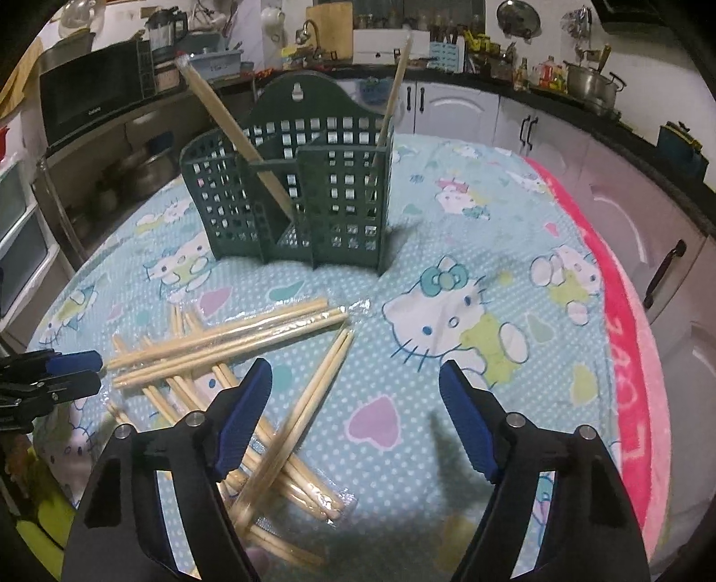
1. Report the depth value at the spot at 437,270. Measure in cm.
Somewhere near 22.7 cm.
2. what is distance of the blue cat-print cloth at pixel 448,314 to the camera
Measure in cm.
It's 19.9 cm away.
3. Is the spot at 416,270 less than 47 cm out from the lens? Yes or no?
Yes
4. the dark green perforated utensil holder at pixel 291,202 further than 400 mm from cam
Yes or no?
No
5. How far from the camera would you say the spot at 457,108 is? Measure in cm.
It's about 103.3 cm away.
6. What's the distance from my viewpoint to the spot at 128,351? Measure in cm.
17.4 cm from the camera.
